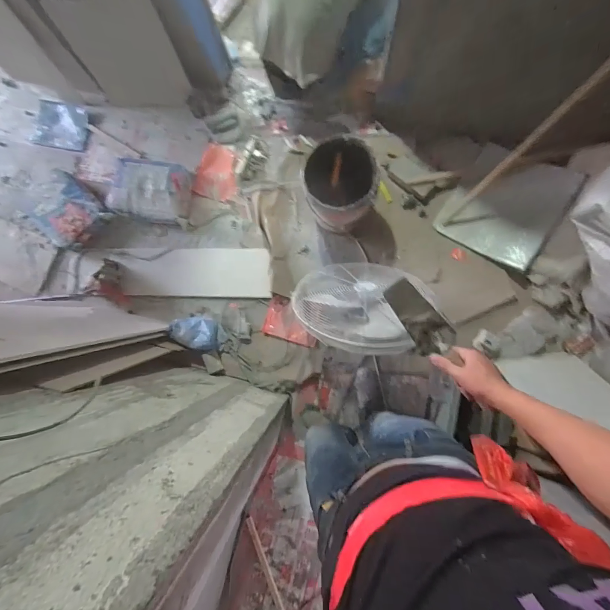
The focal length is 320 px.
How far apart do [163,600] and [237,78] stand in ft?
6.939

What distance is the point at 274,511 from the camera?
1599 millimetres

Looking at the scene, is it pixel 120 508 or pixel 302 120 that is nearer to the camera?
pixel 120 508

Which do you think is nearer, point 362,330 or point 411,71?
point 362,330

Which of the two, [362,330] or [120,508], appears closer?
[120,508]

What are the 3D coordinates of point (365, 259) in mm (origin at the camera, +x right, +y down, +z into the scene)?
(299, -222, 1552)

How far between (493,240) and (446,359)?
3.442 ft

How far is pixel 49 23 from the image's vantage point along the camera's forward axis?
57.84 inches

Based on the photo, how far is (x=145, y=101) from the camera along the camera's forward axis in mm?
1677

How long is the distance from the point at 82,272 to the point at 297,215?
120.4cm

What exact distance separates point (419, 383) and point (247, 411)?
896 millimetres

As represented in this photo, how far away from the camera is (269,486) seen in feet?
5.253

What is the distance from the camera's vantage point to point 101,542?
1.427 ft

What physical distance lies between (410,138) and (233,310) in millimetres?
1242

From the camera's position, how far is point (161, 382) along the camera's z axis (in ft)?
4.025

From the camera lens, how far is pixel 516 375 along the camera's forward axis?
1425 millimetres

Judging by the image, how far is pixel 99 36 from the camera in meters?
1.491

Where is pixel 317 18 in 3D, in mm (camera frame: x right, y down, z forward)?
(53, -1194, 1317)

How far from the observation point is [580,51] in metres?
1.041

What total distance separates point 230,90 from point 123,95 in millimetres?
560

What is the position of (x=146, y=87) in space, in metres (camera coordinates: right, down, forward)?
(-0.818, -1.117, 1.626)

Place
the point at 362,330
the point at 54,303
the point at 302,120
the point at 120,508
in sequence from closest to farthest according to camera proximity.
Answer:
1. the point at 120,508
2. the point at 362,330
3. the point at 54,303
4. the point at 302,120

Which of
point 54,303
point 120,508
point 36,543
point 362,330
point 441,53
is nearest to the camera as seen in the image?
point 36,543
